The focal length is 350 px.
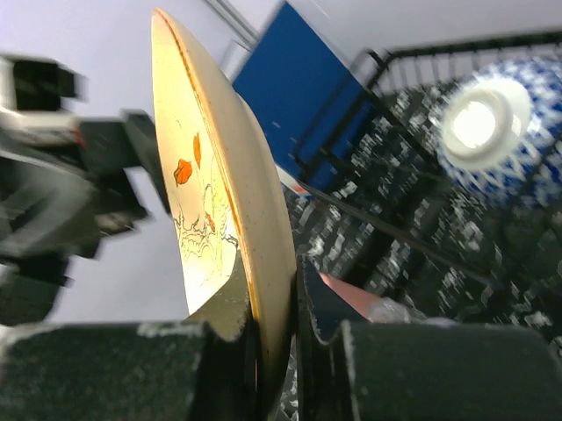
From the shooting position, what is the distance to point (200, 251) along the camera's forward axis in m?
0.236

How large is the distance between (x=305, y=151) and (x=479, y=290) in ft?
1.479

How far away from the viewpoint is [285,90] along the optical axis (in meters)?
0.718

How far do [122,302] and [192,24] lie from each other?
65.2cm

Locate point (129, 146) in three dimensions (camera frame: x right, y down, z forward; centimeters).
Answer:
(-13.4, -5.9, 29.7)

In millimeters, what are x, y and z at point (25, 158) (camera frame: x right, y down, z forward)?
(-150, -32, 197)

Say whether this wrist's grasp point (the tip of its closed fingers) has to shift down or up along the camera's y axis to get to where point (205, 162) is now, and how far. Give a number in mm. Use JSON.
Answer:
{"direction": "up", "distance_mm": 49}

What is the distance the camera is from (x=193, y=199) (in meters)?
0.227

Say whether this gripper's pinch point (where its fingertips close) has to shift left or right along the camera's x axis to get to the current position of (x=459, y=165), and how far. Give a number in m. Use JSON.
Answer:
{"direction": "right", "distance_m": 0.136}

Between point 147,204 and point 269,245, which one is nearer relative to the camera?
point 269,245

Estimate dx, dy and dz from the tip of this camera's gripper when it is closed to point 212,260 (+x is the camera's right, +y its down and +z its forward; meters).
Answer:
(-0.045, 0.011, 0.073)

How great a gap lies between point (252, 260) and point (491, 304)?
44.5 centimetres

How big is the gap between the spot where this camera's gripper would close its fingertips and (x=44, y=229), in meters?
0.155

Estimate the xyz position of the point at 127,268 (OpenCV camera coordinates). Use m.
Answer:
(-0.350, 0.122, 0.764)

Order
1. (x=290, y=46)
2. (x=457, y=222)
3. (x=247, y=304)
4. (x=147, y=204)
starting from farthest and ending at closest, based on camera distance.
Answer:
(x=147, y=204) > (x=290, y=46) > (x=457, y=222) > (x=247, y=304)

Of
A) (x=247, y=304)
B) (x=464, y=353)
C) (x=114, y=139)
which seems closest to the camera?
(x=464, y=353)

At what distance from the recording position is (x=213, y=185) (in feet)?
0.642

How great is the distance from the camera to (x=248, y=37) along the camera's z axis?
83.7 cm

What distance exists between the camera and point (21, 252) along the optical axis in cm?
20.8

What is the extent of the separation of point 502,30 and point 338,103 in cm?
33.9

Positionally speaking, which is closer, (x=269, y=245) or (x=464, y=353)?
(x=464, y=353)

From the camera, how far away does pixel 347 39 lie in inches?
28.27

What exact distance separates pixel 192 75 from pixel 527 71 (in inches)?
9.52

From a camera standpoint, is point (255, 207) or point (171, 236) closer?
point (255, 207)

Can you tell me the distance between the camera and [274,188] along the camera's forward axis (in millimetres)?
109

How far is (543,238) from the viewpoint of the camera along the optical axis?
0.426 m

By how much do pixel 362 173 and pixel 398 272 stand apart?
259mm
